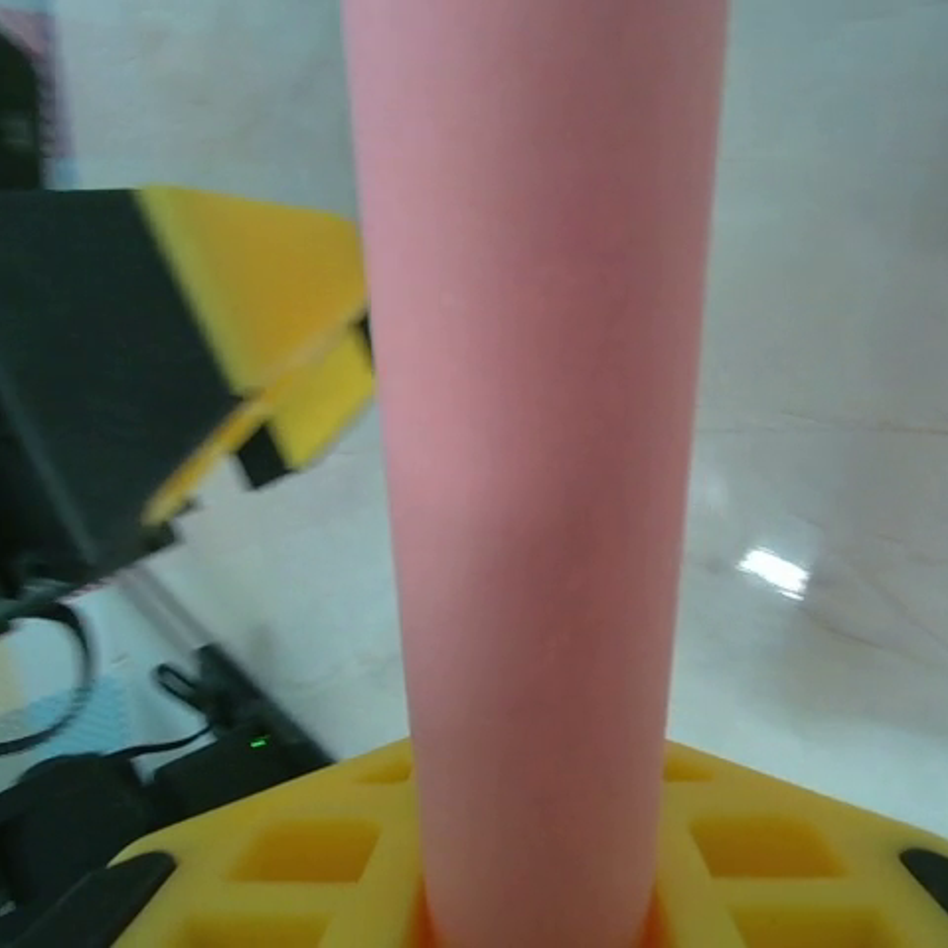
Is the pink paper at pixel (536, 137) less than 3.6 cm away from the gripper tips or not? Return a boolean.
=> False
